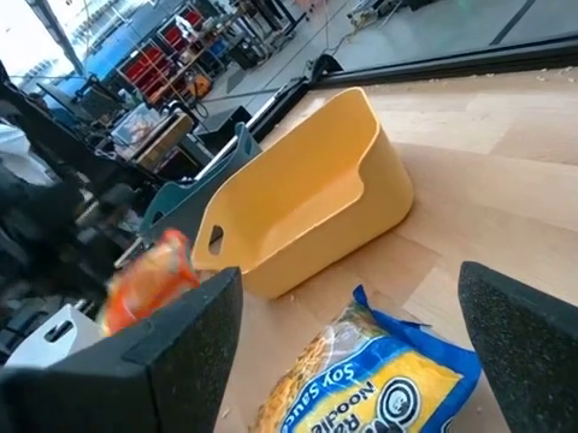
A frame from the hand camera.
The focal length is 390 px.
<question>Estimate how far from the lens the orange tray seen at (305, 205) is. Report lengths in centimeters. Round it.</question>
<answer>46 centimeters</answer>
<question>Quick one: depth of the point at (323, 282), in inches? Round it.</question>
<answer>13 inches</answer>
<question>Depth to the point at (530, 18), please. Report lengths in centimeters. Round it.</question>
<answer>209 centimeters</answer>
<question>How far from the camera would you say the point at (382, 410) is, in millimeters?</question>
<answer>182 millimeters</answer>
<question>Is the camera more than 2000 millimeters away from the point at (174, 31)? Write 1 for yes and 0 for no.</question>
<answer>1</answer>
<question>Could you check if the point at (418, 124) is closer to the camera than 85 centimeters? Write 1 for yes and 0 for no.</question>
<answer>1</answer>
